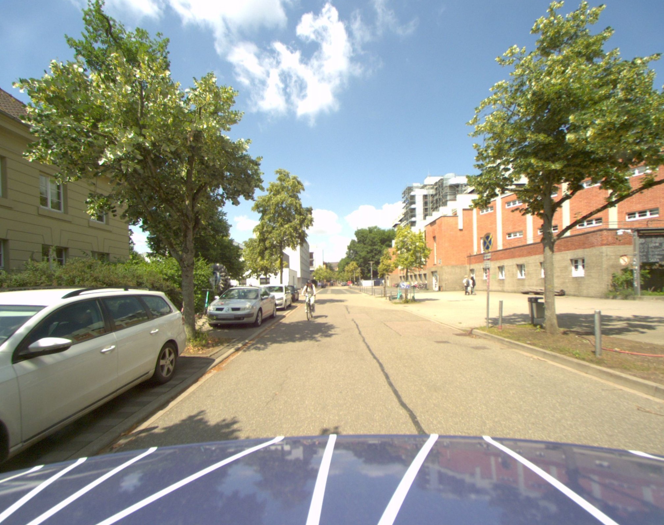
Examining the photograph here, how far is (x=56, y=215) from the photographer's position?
1371 centimetres

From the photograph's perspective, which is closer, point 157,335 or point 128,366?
point 128,366

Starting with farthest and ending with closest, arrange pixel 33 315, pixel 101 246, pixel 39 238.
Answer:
pixel 101 246, pixel 39 238, pixel 33 315

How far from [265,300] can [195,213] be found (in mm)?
4232

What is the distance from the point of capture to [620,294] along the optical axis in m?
16.5

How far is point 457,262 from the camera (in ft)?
117

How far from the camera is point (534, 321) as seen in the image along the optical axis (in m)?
8.99

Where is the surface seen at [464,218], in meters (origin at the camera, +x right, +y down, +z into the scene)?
(15.94, -5.15, 36.13)

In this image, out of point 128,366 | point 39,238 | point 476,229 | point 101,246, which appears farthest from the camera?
point 476,229

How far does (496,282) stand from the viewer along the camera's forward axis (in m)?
29.3

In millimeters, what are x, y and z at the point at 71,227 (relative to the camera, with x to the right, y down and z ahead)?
(-12335, -1605, 14474)

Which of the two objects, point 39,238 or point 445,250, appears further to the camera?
point 445,250

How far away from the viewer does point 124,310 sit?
4037 millimetres

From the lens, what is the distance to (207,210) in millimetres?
8662

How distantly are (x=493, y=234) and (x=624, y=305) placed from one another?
19461 millimetres

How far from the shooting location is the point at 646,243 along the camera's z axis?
16.3 metres

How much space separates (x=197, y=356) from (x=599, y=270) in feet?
73.7

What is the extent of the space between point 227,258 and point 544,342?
26145mm

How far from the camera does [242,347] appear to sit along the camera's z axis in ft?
24.8

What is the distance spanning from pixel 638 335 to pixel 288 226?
54.2ft

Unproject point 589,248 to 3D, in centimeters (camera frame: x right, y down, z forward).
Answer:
(1622, -82, 1881)

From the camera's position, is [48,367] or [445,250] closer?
[48,367]

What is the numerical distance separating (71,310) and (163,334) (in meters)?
1.47
